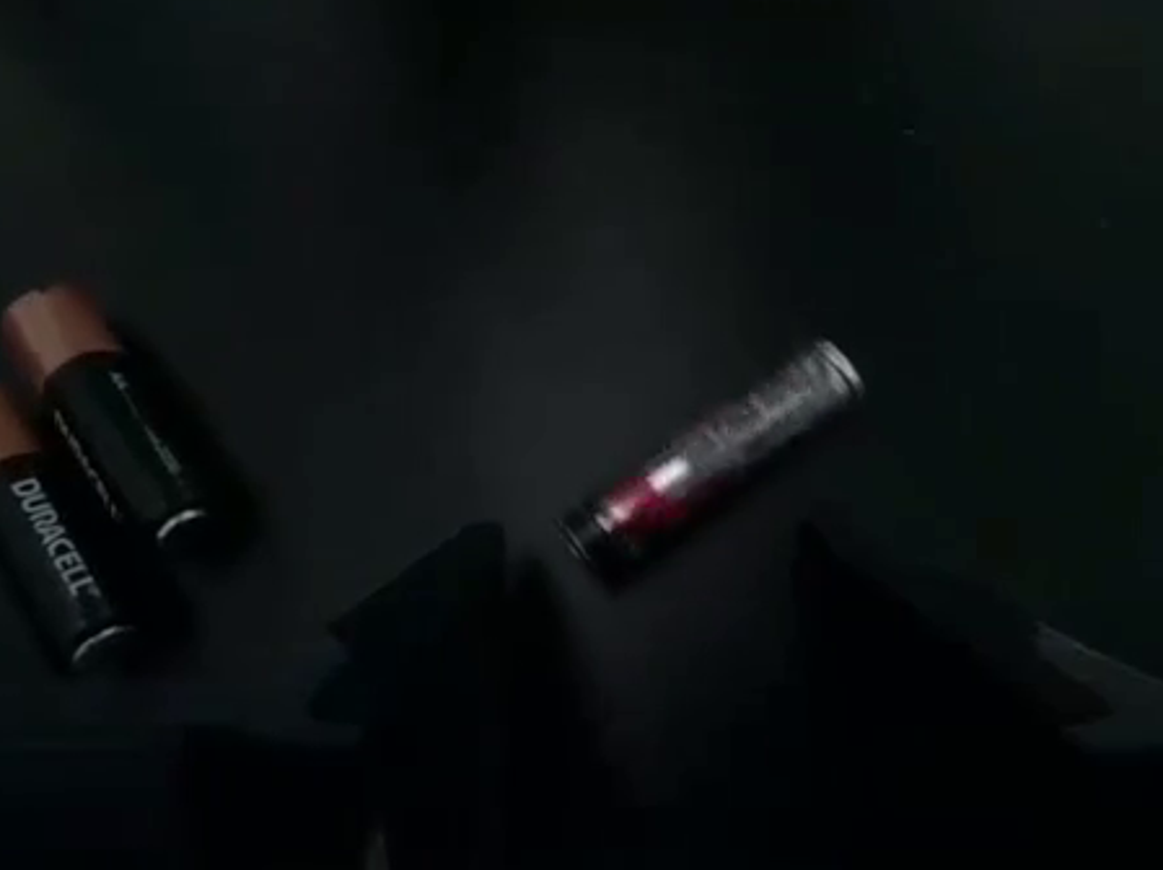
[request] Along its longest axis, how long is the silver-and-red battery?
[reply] approx. 4.4 cm
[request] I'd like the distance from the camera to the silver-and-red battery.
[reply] approx. 10.8 cm
